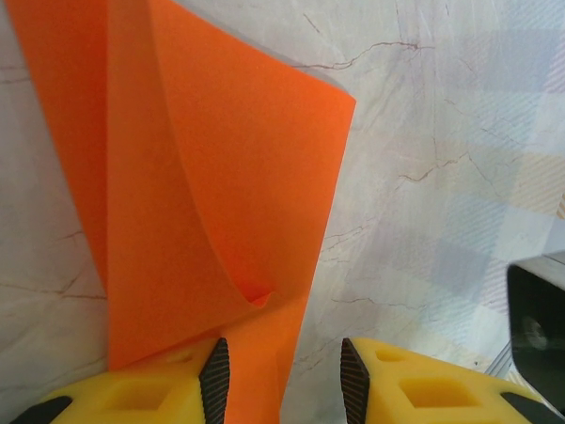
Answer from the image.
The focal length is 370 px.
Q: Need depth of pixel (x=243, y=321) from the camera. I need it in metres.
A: Somewhere near 0.094 metres.
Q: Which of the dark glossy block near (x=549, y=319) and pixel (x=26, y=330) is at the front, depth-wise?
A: Going with pixel (x=26, y=330).
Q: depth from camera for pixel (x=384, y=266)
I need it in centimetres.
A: Somewhere near 15.2 centimetres.
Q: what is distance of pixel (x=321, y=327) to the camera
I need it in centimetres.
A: Roughly 12.9 centimetres from the viewpoint.
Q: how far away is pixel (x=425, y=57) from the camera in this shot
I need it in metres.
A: Its depth is about 0.129 metres.
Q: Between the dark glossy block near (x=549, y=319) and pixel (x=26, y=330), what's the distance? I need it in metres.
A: 0.125 metres or so.
